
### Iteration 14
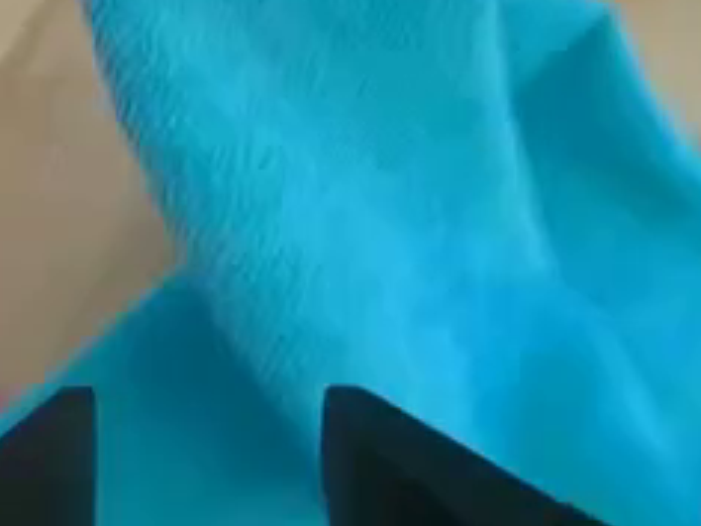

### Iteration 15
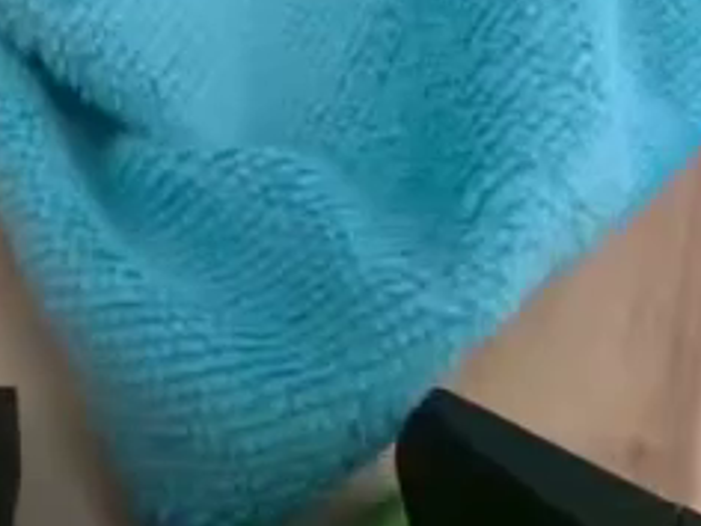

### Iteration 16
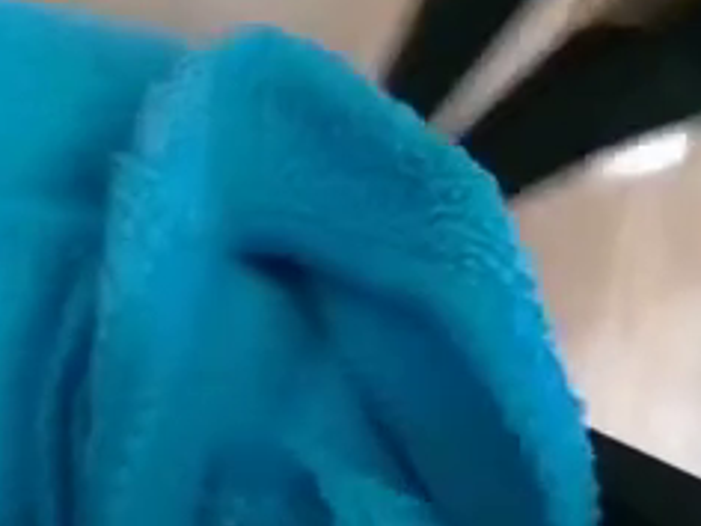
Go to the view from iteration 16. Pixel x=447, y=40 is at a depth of 5.2 inches.

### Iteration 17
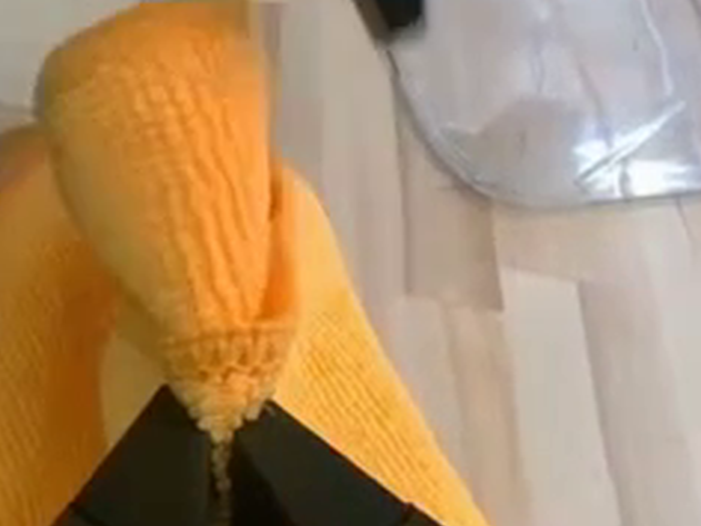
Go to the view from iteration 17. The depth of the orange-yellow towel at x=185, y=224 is 3.8 inches.
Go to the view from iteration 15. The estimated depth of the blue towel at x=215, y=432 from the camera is 4.0 inches.
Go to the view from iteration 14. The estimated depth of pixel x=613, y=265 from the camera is 10.6 inches.
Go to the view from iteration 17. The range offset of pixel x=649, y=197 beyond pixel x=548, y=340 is 1.6 inches.
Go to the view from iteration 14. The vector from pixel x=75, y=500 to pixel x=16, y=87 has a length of 8.1 inches.
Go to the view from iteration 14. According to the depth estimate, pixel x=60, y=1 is 11.1 inches from the camera.
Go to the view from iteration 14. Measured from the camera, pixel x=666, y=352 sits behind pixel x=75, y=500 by 7.1 inches.
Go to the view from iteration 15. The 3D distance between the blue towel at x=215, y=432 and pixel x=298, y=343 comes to 0.5 inches.
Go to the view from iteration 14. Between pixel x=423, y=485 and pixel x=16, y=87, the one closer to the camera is pixel x=423, y=485.
